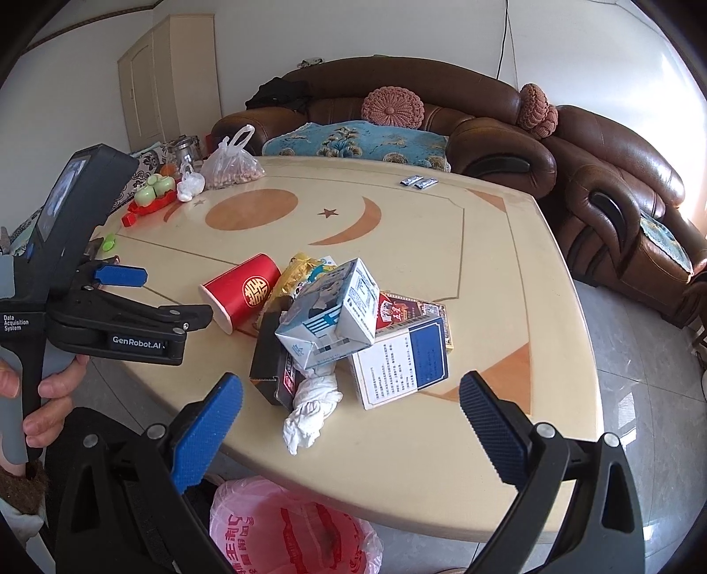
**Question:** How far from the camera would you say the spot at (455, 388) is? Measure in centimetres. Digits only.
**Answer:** 23.9

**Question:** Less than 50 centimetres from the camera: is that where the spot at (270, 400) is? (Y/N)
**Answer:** Y

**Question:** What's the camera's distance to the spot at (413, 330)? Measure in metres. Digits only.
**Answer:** 0.220

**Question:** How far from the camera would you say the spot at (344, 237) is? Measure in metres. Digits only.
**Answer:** 0.427

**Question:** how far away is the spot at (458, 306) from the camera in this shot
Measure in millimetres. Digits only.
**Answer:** 316

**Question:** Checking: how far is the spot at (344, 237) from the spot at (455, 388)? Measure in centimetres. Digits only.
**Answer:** 28.6

